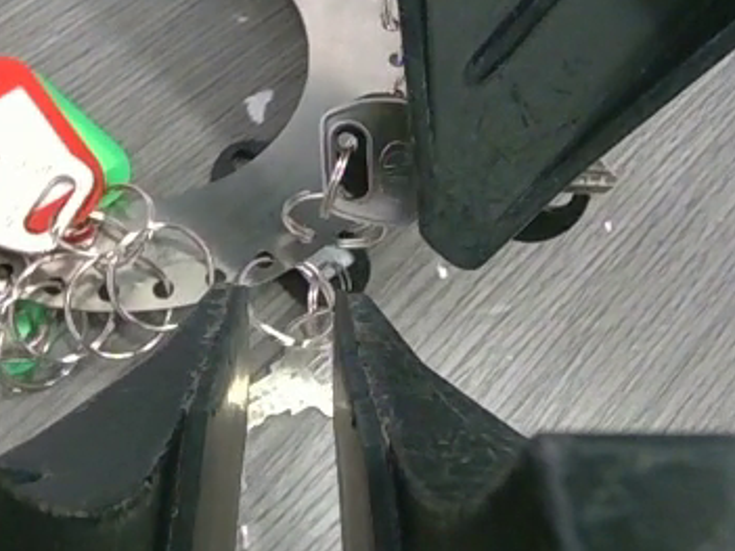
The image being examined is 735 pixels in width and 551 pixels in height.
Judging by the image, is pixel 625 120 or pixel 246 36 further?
pixel 246 36

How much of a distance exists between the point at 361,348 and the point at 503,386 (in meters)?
0.11

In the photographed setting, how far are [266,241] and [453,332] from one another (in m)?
0.05

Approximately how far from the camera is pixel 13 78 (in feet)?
0.67

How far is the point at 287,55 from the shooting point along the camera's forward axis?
23.7cm

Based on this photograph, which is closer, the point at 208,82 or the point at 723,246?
the point at 208,82

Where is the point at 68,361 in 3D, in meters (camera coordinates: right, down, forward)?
(-0.064, 0.018, 0.192)

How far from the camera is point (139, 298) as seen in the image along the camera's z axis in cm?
19.9

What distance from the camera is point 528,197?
0.510 feet

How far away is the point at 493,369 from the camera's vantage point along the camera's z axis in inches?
8.58

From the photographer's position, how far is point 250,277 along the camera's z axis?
20.7cm

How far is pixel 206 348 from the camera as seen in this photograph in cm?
11.4

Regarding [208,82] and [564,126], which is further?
[208,82]

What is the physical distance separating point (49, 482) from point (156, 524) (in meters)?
0.01

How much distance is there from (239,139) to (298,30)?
0.126 feet

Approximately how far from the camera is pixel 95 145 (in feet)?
0.66

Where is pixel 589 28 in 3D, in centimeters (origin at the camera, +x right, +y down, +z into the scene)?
(3.4, -3.8, 13.9)
